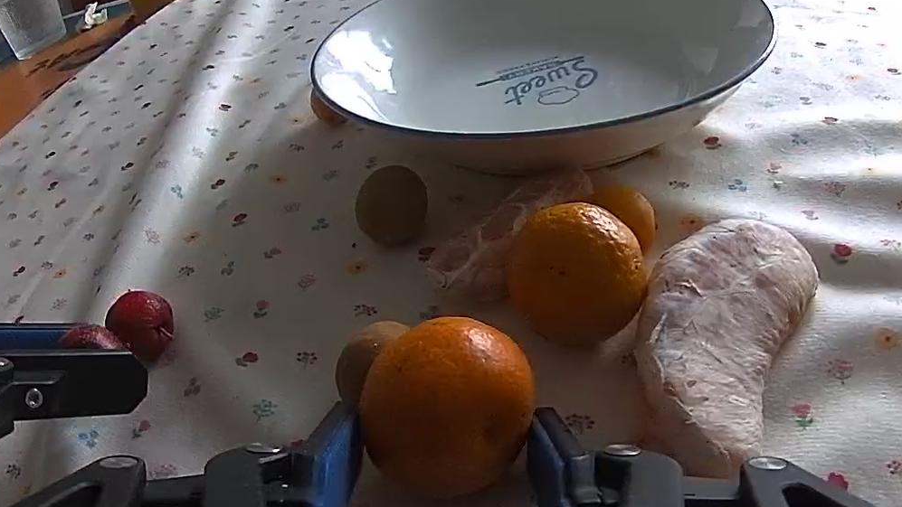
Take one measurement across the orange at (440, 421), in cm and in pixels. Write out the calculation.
True span ≈ 3.8 cm
Edges: (418, 493), (473, 319)
Span in pixels = √((473 - 418)² + (493 - 319)²) = 182 px
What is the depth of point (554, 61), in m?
0.324
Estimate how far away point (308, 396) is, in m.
0.201
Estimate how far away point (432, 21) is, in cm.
35.4
